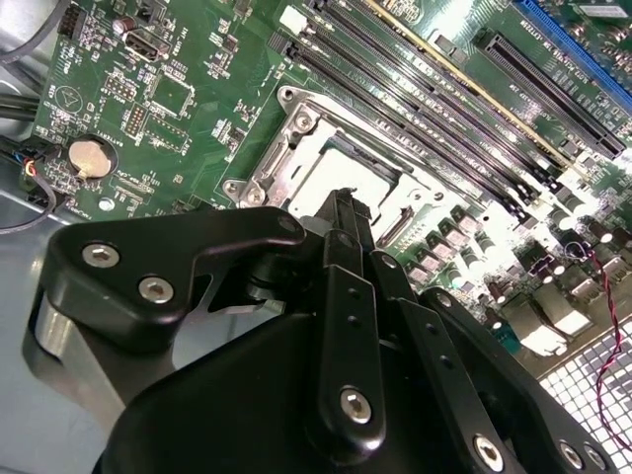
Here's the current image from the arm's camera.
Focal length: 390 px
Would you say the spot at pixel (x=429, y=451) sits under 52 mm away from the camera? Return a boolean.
False
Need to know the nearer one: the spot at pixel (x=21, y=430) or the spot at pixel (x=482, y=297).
The spot at pixel (x=21, y=430).
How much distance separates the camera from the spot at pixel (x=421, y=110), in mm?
About 182 mm.
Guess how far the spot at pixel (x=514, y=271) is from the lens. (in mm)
About 234 mm.
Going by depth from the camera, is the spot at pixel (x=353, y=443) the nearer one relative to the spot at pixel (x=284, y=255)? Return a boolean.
True
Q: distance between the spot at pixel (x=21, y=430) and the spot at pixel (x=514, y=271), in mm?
About 248 mm.
